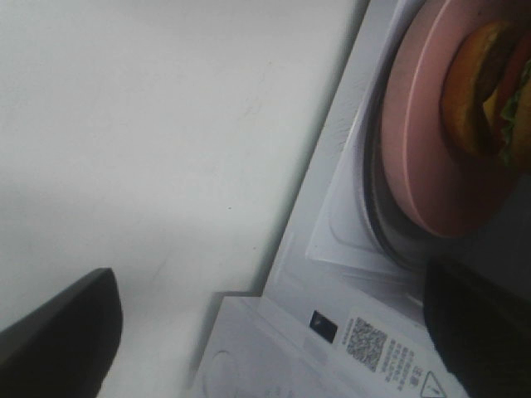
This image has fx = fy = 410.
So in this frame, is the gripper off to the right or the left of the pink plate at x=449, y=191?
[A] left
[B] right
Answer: [A]
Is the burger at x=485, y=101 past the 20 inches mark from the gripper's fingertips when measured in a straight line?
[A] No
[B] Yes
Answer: [A]
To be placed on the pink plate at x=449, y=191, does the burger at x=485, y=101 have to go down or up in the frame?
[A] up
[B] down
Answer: [B]
